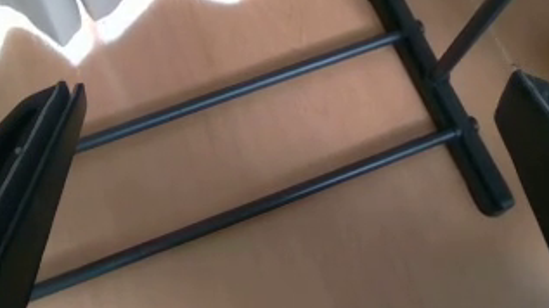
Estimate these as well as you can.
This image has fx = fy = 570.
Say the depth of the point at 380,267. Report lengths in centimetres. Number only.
75.2
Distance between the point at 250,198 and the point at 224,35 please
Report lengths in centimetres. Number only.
25.4
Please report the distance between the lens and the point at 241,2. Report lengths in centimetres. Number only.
86.7
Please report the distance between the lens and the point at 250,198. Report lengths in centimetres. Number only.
77.0
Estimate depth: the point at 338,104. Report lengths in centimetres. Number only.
82.1
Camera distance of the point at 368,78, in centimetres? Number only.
83.8
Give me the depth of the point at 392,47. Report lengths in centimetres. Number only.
85.6
